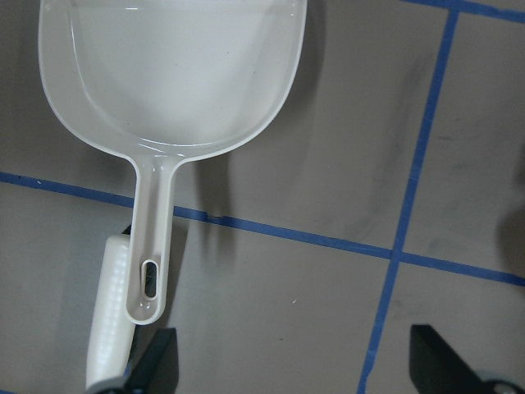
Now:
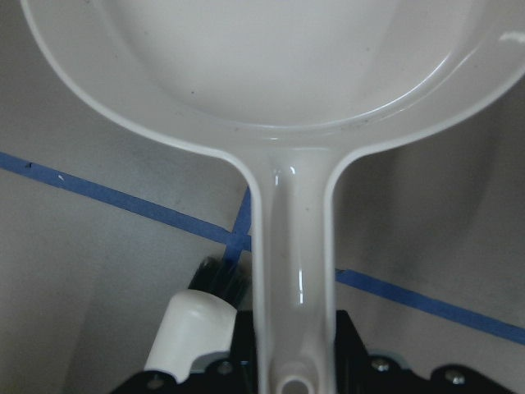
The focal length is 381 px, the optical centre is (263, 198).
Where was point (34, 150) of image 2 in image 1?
[19, 165]
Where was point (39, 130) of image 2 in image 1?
[20, 152]
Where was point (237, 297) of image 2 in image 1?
hidden
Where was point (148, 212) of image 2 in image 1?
[96, 197]
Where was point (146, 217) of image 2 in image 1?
[96, 200]
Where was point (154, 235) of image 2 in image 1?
[103, 212]
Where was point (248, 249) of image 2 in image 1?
hidden
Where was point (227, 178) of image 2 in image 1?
hidden
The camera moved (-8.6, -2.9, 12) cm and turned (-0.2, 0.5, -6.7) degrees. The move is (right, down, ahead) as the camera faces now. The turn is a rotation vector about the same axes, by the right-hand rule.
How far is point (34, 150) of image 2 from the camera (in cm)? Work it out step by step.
Same point in image 1: (19, 165)
Lens distortion: small
With the camera's turn undone = (19, 165) rotated by (0.2, -0.5, 6.7) degrees = (20, 135)
Parallax in y = 135 - 150 = -15 px
Pixels from centre = 135 - 198 = -63 px
Depth = (focal length * move down - pixels from centre * move ahead) / parallax = (381 * (-2.9) - (-63) * 12) / (-15) = (-1104.9 - (-756)) / (-15) = -348.9 / (-15) = 23.3 cm
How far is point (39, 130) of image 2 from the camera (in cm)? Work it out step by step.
Same point in image 1: (20, 152)
Lens distortion: small
With the camera's turn undone = (20, 152) rotated by (0.2, -0.5, 6.7) degrees = (22, 122)
Parallax in x = 22 - 39 = -17 px
Pixels from centre = 22 - 263 = -241 px
Depth = (focal length * move right - pixels from centre * move ahead) / parallax = (381 * (-8.6) - (-241) * 12) / (-17) = (-3276.6 - (-2892)) / (-17) = -384.6 / (-17) = 22.6 cm
